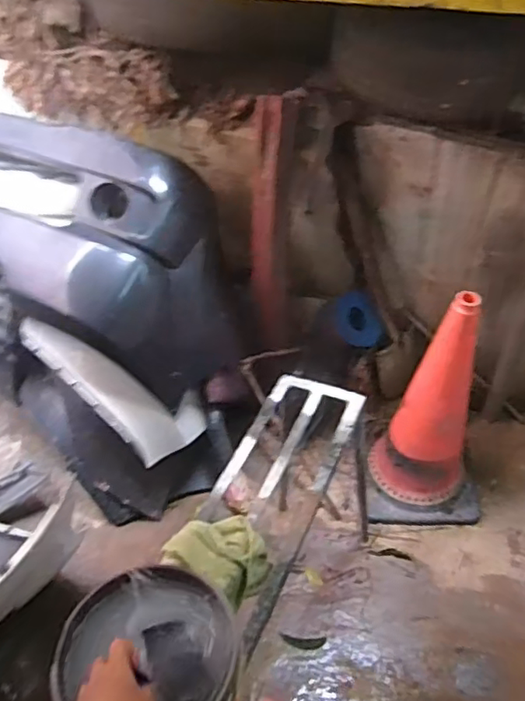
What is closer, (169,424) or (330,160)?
(169,424)

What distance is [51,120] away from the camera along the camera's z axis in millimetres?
2123

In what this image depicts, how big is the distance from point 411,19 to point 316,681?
1.72 meters

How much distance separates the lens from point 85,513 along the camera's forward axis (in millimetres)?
1912

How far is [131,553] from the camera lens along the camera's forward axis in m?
1.79

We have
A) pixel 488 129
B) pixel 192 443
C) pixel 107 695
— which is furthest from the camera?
pixel 192 443

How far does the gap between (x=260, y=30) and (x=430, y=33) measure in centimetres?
75.0

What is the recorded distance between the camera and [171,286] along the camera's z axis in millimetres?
1715

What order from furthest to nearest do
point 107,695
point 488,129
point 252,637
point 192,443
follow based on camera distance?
point 192,443 > point 488,129 > point 252,637 > point 107,695

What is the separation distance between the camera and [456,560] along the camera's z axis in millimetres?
1728

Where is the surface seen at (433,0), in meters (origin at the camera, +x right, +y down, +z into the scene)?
(0.325, -0.656, 1.110)

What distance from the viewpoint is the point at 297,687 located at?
1.52 m

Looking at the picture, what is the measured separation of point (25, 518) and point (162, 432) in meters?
0.52

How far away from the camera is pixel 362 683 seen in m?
1.52

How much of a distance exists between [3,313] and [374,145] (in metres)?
1.20

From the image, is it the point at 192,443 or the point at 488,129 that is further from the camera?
the point at 192,443

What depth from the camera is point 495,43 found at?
148.2 centimetres

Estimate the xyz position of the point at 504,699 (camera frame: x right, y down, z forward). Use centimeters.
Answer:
(63.6, 90.6, 154.7)

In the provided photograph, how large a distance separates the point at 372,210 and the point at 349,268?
0.669ft

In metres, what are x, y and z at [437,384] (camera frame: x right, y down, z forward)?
(0.459, 0.086, 1.539)

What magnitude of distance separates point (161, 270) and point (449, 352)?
0.82m

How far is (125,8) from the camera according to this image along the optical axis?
1.96 meters

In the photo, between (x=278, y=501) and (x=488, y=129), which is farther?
(x=278, y=501)
